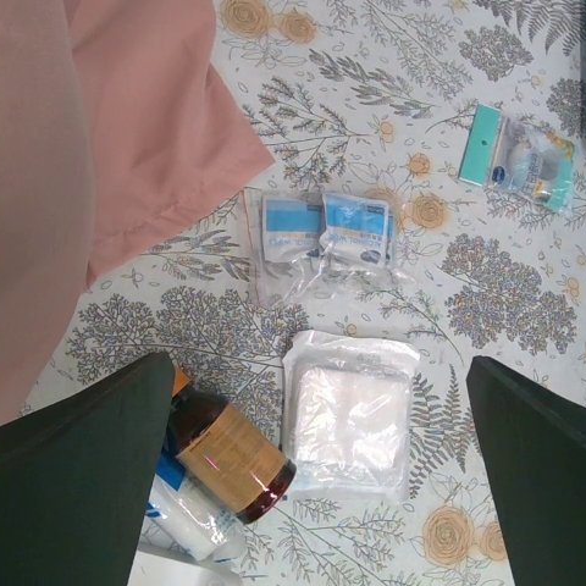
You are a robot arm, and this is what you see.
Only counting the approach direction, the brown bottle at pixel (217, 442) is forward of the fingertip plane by 4.4 cm.
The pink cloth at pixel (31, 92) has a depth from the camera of 12.6 cm.
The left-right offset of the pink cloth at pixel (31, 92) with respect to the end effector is 7.0 cm left.
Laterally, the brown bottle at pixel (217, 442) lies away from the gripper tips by 6.0 cm left.
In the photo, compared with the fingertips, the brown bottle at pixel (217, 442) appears lower.
